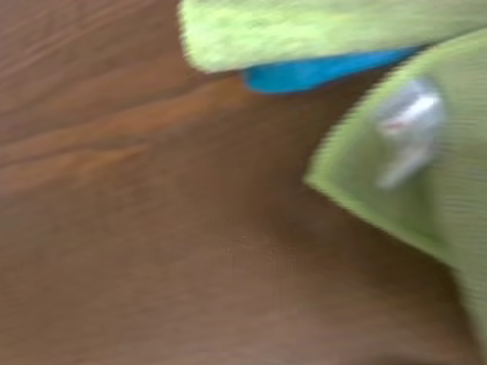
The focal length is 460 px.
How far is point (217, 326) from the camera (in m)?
0.19
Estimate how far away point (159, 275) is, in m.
0.21
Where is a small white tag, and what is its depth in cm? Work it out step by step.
Position in the image: (412, 112)
Edges: (410, 176), (412, 81)
Size in pixels = √((412 - 410)² + (176 - 81)²) = 95 px
Real size ≈ 3.1 cm
Distance = focal length × real size / size in pixels = 460 × 3.1 / 95 = 15.0 cm
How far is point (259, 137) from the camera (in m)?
0.20
